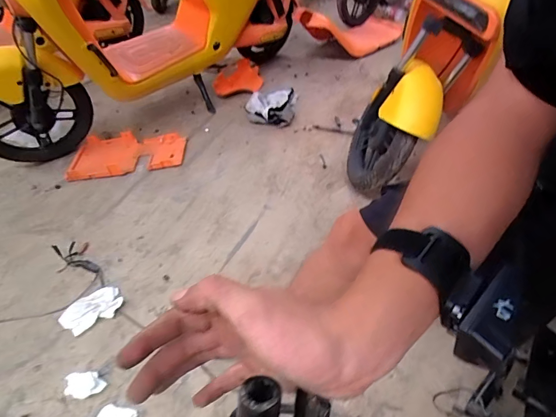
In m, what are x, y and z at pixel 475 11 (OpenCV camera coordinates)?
(0.461, -0.460, 0.837)

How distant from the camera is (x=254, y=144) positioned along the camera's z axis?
4.799 feet

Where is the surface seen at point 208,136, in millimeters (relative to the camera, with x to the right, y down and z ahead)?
(-282, -294, 1556)

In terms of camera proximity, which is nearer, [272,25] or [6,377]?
[6,377]

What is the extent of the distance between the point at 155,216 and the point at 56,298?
34.0 cm

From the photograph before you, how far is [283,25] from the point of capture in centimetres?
192.0

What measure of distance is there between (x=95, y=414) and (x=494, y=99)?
914 millimetres

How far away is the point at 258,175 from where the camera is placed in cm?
133.9

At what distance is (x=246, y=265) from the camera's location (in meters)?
1.040

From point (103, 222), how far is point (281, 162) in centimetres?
61.8

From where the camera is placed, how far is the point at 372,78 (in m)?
1.800

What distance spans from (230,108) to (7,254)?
0.992 m

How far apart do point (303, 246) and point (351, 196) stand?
0.256 meters

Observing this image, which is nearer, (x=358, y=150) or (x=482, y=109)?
(x=482, y=109)

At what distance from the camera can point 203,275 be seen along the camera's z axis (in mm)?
1028

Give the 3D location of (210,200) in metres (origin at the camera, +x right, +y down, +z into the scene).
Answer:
(-0.221, -0.028, 1.255)

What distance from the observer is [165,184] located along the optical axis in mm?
1317

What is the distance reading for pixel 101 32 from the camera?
192.9cm

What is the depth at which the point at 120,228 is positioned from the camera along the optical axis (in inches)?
46.47

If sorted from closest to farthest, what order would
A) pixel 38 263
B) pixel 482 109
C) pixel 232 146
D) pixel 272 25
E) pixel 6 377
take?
pixel 482 109
pixel 6 377
pixel 38 263
pixel 232 146
pixel 272 25

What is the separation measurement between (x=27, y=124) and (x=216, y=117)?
675mm

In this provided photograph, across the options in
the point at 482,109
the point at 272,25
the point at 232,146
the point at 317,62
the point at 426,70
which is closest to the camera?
the point at 482,109

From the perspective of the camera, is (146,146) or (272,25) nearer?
(146,146)
